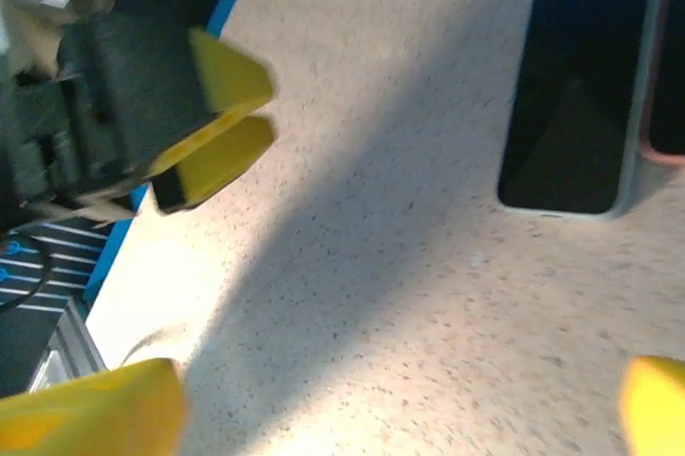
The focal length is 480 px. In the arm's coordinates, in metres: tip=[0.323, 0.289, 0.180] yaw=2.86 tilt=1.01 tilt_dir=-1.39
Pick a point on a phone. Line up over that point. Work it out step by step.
Phone: at (570, 156)
Going straight down, the gripper lands at: (619, 395)
Offset right in the image ≈ -0.001 m
Offset up in the image ≈ 0.119 m
Image right, in the arm's axes = (cos(yaw), sin(yaw)) = (cos(2.86), sin(2.86)) = (-0.961, 0.278)
Image up, in the arm's axes = (-sin(yaw), cos(yaw)) = (-0.278, -0.961)
Move = offset right × image right + offset up × image up = -0.001 × (-0.961, 0.278) + 0.119 × (-0.278, -0.961) = (-0.032, -0.115) m
New position = tip + move = (0.323, 0.289) + (-0.032, -0.115) = (0.291, 0.174) m
Length of the move = √((-0.032)² + (-0.115)²) = 0.119 m
Lined up already (within 0.02 m)? 0.119 ≥ 0.02, so no
